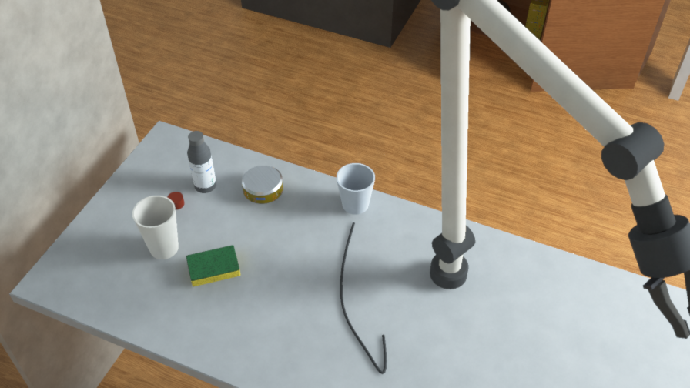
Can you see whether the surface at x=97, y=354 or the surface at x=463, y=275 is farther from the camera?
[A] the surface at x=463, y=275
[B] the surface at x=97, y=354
[B] the surface at x=97, y=354

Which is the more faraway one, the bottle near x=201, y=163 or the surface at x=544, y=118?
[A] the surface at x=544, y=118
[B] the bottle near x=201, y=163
[A] the surface at x=544, y=118

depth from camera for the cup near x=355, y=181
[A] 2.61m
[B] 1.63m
[B] 1.63m

